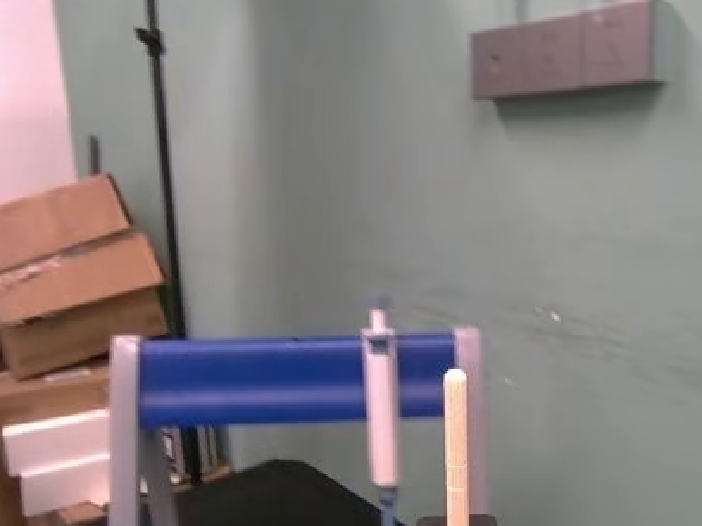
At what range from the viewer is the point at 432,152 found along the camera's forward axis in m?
1.039

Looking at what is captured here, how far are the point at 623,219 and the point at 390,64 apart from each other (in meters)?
0.480

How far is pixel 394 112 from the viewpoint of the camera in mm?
1098

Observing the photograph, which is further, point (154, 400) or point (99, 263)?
point (99, 263)

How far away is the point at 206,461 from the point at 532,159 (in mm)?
1392

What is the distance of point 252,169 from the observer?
1.503 m

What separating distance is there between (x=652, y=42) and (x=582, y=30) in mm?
89

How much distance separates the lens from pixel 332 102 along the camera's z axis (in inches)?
48.50

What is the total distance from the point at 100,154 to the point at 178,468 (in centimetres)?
110.7

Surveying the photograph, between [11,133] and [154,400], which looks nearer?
[154,400]

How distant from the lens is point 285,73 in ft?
4.400

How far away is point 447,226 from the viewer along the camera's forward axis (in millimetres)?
1034

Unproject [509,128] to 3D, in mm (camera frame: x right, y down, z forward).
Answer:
(215, -182, 912)

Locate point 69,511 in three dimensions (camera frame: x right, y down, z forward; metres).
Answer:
(-0.680, 0.605, 1.687)

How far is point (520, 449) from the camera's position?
3.183ft

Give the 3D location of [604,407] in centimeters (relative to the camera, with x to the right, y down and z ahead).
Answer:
(32.5, 18.6, 83.9)

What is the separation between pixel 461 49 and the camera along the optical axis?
0.965 metres

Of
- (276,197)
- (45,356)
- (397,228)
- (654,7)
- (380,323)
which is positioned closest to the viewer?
(380,323)

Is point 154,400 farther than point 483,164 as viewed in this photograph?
No

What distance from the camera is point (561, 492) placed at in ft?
3.005

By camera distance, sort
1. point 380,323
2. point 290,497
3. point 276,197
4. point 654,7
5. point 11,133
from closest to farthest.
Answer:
point 380,323 < point 654,7 < point 290,497 < point 276,197 < point 11,133

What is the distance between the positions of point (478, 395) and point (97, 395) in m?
1.451

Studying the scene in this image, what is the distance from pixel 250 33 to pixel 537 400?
37.44 inches
